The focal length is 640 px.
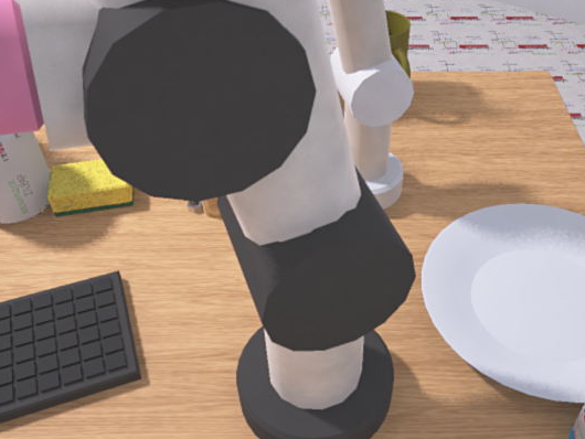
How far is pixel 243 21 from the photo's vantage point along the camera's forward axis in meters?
0.268

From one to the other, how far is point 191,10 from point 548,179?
0.619 metres

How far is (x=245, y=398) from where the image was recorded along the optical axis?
1.755 ft

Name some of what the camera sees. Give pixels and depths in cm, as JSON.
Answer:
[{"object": "sponge", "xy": [86, 189], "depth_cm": 73.6}, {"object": "plate", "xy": [543, 297], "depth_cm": 63.2}]

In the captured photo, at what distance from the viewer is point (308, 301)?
39.1 cm

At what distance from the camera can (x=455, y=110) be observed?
2.862ft

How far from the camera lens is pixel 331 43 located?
2774mm

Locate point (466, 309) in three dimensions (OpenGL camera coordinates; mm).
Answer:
(172, -89, -622)

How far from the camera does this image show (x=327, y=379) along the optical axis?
49.5 centimetres

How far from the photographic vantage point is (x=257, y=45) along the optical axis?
0.909ft

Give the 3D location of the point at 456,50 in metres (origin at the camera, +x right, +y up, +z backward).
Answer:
(0.705, 0.728, -2.705)

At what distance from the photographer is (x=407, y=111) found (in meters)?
0.874

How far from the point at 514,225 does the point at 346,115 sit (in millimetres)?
222
